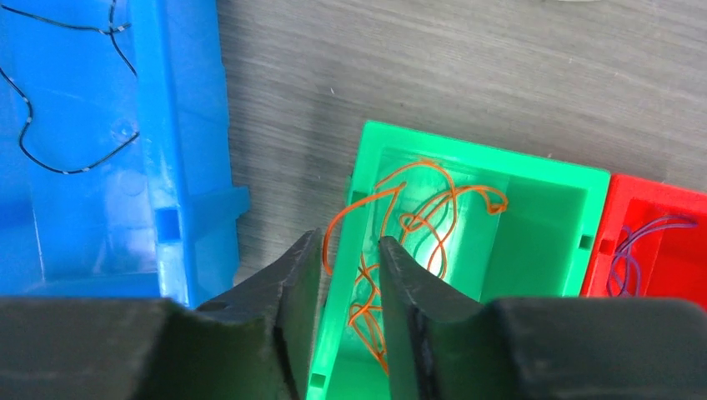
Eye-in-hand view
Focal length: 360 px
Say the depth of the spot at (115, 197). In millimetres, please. About 229 mm
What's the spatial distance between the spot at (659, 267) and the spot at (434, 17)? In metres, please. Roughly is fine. About 0.24 m
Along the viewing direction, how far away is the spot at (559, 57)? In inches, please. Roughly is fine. About 9 in
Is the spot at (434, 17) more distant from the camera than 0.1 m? Yes
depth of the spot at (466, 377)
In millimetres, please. About 42 mm
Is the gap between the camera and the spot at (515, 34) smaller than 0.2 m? No
